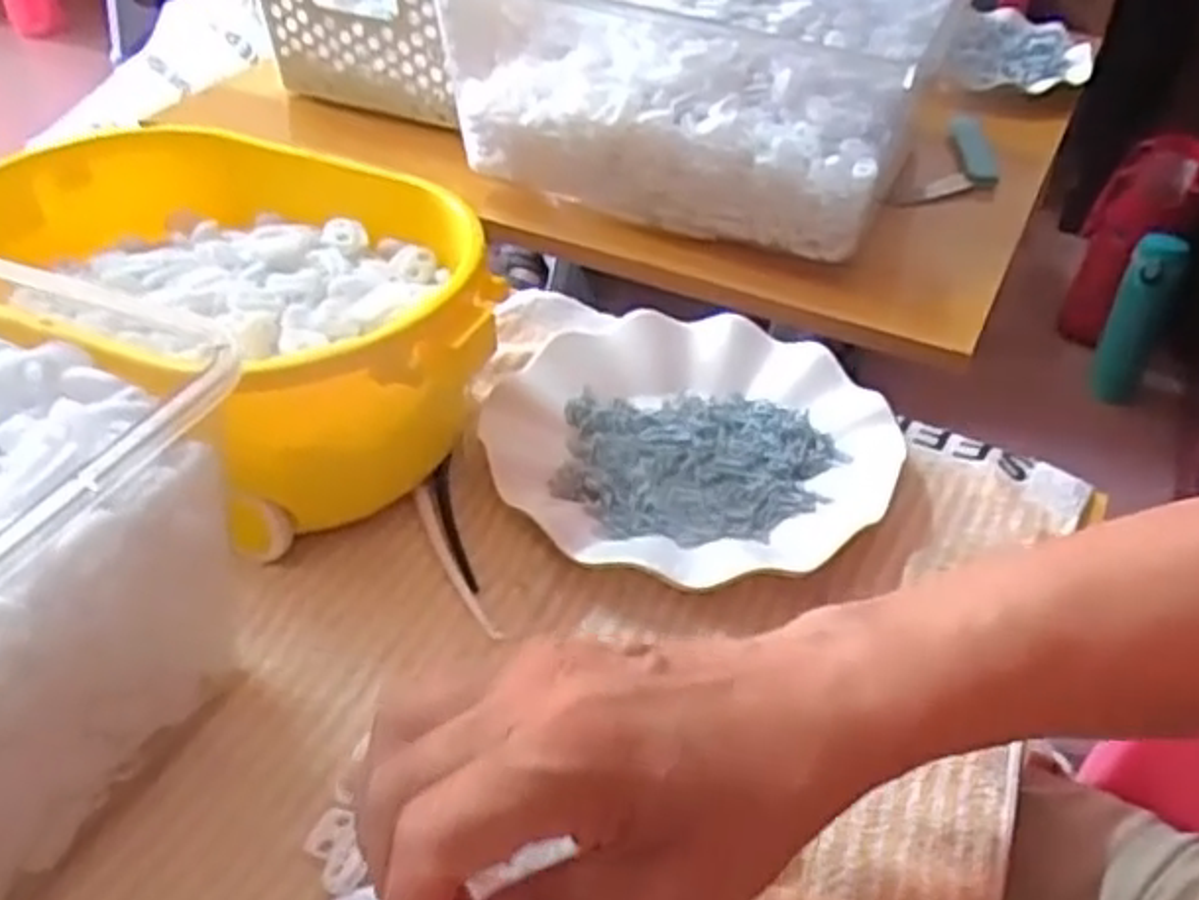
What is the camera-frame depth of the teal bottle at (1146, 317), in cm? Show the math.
Edge pixels: (1170, 232), (1104, 402)
True size parallel to the image plane: about 23.2 cm
Size in pixels = sqrt((1170 - 1104)^2 + (402 - 232)^2) = 182 px
Focal length: about 1090 px
Distance = focal length * true size / size in pixels = 1090 * 23.2 / 182 = 138.9 cm
